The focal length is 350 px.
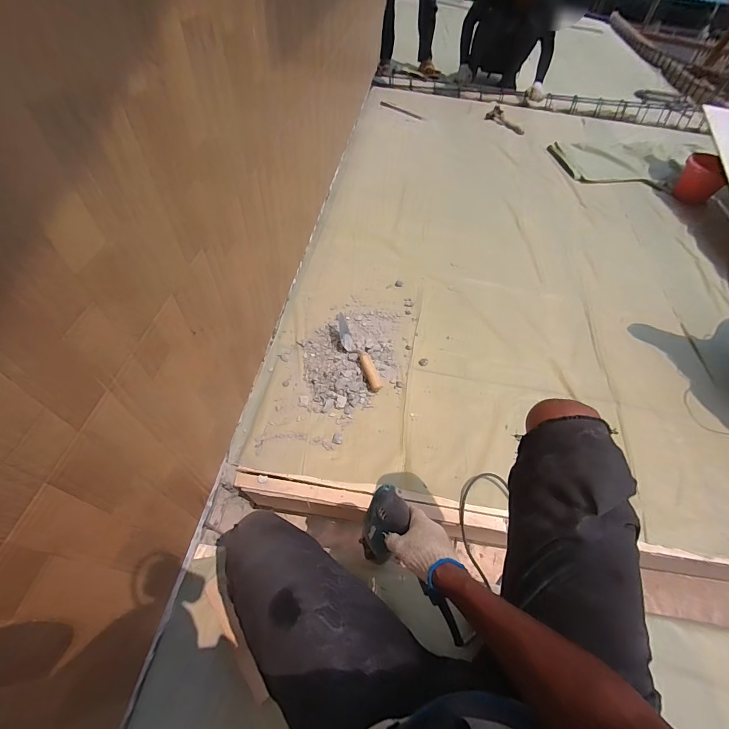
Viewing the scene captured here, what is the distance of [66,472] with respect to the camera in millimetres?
337

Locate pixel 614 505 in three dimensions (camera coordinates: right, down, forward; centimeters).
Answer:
(29.3, 16.6, 41.6)

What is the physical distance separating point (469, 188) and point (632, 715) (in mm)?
1852

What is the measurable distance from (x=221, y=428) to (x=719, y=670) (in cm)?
114.2

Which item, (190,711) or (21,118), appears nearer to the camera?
(21,118)

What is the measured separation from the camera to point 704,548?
0.845 meters

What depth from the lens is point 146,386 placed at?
0.439 metres

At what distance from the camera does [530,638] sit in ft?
1.202

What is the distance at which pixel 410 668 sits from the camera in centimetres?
48.1

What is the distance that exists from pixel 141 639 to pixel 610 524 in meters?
0.651

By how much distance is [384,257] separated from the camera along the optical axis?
1380 millimetres

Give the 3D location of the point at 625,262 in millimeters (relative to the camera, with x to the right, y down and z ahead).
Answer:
(1011, -396, 1372)

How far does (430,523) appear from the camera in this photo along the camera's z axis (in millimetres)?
594

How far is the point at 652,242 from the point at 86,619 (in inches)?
80.64

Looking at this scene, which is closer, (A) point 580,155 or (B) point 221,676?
(B) point 221,676

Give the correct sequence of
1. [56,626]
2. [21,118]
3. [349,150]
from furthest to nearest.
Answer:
[349,150]
[56,626]
[21,118]

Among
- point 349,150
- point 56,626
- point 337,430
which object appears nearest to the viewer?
point 56,626

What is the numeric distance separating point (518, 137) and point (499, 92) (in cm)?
51.6

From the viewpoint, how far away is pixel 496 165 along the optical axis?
185.0 centimetres

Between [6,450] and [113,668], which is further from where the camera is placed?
[113,668]

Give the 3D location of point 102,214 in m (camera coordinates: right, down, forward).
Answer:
(-0.248, -0.142, 0.335)

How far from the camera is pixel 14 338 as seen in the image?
10.56 inches

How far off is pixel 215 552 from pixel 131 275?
649 millimetres
